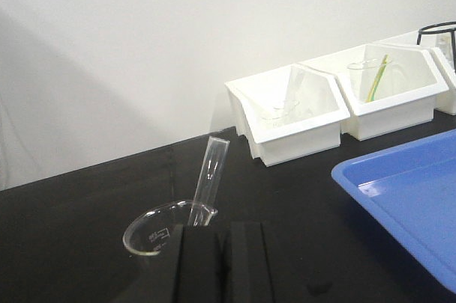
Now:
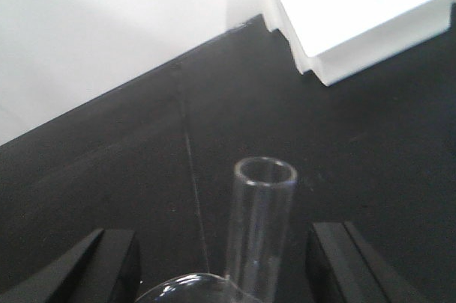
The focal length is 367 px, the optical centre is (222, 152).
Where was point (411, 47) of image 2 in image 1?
[318, 152]
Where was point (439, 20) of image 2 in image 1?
[332, 138]
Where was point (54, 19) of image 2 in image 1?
[94, 102]
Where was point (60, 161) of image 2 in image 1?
[69, 197]
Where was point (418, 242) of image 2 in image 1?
[298, 235]
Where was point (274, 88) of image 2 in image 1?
[236, 166]
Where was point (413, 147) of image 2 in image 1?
[307, 196]
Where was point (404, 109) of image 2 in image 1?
[307, 180]
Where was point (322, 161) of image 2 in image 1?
[257, 201]
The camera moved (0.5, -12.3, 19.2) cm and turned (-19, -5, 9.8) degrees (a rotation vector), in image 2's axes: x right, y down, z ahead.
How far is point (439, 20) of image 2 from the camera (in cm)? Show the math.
Match in image 1: (332, 138)
Lens distortion: small
Without the rotation = (332, 138) rotated by (19, 5, -9.8) degrees = (363, -17)
Disparity in x = 363 - 439 = -76 px
Pixels from centre = 363 - 222 = 141 px
Depth = (focal length * move right - pixels from centre * move ahead) / disparity = (367 * 0.5 - 141 * 19.2) / (-76) = (183.5 - 2707.2) / (-76) = -2523.7 / (-76) = 33.2 cm
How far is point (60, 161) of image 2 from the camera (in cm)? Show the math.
Match in image 1: (69, 197)
Lens distortion: small
Without the rotation = (69, 197) rotated by (19, 5, -9.8) degrees = (104, 97)
Disparity in y = 97 - 161 = -64 px
Pixels from centre = 97 - 152 = -55 px
Depth = (focal length * move down - pixels from centre * move ahead) / disparity = (367 * (-12.3) - (-55) * 19.2) / (-64) = (-4514.1 - (-1056)) / (-64) = -3458.1 / (-64) = 54.0 cm
